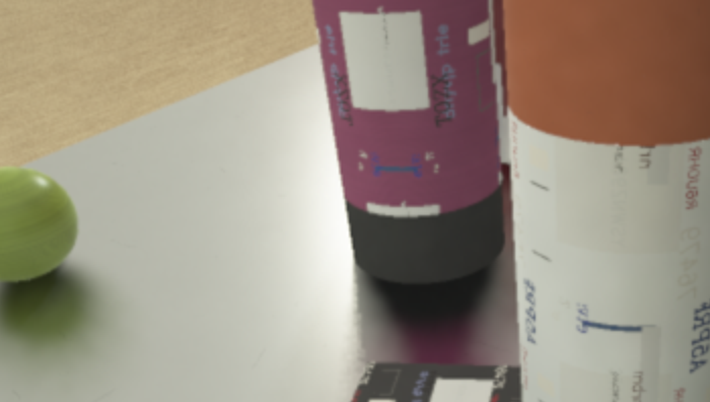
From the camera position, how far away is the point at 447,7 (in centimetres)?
41.0

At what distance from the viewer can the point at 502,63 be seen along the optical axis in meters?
0.568

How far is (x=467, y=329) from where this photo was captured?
420 millimetres

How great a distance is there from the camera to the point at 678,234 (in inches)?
8.98

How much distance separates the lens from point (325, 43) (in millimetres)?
438

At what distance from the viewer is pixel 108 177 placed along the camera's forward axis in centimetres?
65.5

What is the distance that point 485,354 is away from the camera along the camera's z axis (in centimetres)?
39.9

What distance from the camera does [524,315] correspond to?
27.6 centimetres
